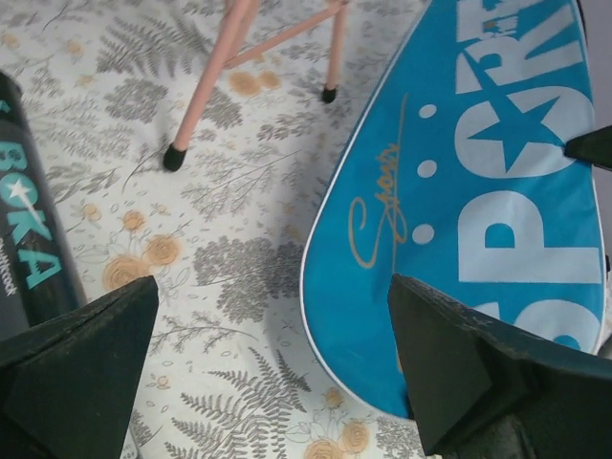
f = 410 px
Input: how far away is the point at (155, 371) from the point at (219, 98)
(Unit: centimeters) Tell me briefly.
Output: The distance from the point at (219, 98) to the point at (155, 371) is 31 cm.
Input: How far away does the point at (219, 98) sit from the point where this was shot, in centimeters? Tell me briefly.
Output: The z-distance from the camera to the point at (219, 98) is 48 cm.
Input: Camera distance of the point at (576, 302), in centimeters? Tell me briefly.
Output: The point at (576, 302) appears at a camera distance of 32 cm.
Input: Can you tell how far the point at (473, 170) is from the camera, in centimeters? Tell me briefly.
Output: The range from the camera to the point at (473, 170) is 37 cm.
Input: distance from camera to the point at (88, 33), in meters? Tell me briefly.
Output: The distance from the camera to the point at (88, 33) is 0.44 m.
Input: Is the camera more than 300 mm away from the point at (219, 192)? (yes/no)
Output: Yes
